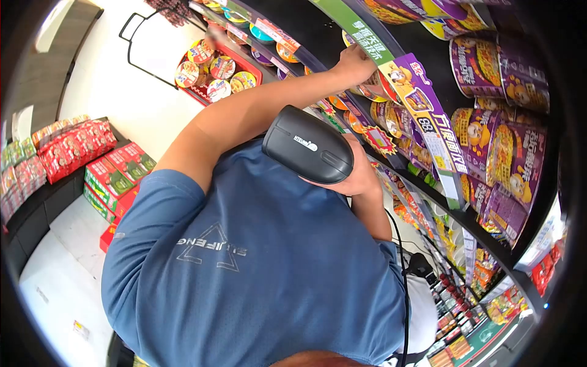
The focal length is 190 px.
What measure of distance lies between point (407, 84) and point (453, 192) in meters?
0.29

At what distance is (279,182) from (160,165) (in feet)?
0.57

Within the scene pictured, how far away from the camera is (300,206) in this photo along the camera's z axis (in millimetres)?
264

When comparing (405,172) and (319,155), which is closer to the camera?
(319,155)

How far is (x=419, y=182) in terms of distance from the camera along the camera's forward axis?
20.36 inches

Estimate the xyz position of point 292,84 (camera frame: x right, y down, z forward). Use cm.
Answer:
(0.9, -14.1, 25.8)

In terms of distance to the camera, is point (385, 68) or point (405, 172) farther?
point (405, 172)

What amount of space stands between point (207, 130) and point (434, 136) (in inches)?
14.22

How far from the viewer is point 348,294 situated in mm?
169

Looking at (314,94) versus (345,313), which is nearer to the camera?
(345,313)

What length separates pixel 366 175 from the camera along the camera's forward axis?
0.24 metres

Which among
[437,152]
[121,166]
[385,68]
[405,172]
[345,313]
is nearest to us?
[345,313]

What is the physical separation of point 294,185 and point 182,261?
0.643ft

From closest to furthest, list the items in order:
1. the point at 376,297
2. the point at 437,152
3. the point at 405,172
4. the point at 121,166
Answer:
1. the point at 376,297
2. the point at 437,152
3. the point at 405,172
4. the point at 121,166

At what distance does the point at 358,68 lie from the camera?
0.26 m

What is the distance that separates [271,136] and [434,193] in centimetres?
54.3

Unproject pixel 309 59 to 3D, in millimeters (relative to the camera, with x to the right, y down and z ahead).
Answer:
(62, -320, 433)

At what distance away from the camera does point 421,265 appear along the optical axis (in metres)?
0.62

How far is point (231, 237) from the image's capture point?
0.16 m

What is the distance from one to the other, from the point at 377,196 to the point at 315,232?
0.420 feet

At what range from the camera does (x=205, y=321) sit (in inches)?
4.20

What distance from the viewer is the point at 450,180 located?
0.29m

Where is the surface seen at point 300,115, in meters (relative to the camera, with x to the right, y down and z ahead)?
(0.015, -0.067, 0.194)
